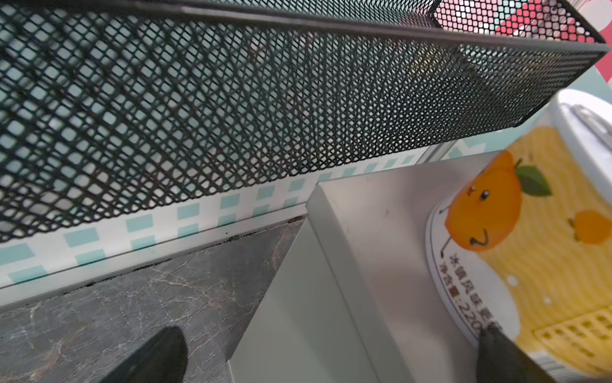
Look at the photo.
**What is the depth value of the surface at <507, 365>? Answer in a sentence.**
Its depth is about 8 centimeters.

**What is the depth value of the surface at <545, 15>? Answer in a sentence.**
Its depth is about 21 centimeters.

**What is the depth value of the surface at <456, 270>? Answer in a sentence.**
Its depth is about 9 centimeters.

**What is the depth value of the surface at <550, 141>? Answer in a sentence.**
Its depth is about 7 centimeters.

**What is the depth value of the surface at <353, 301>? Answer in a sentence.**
Its depth is about 11 centimeters.

